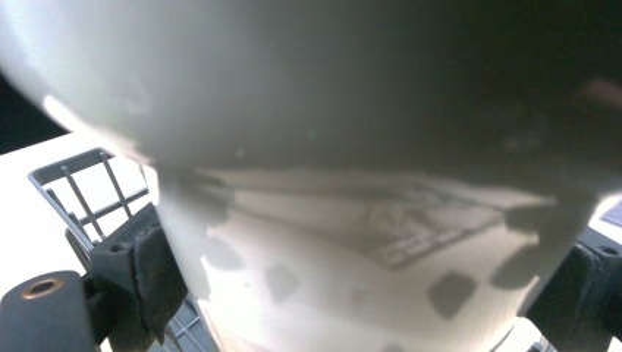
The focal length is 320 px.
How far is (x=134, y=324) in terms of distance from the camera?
0.218 feet

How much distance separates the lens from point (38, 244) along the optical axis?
0.264 metres

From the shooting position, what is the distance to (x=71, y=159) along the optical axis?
0.588ft

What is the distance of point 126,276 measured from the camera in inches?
2.51

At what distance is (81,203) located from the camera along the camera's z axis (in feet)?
0.623

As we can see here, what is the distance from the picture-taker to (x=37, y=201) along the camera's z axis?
305mm
